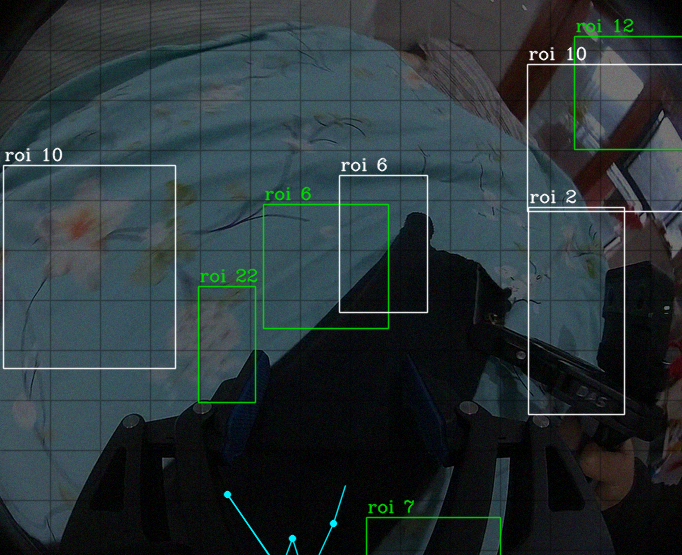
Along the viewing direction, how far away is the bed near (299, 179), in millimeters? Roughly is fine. around 191 millimeters
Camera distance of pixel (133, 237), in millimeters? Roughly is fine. around 152 millimeters
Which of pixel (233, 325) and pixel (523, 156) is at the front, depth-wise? pixel (233, 325)
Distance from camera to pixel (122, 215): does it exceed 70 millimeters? yep
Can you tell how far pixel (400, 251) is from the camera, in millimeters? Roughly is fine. around 161 millimeters
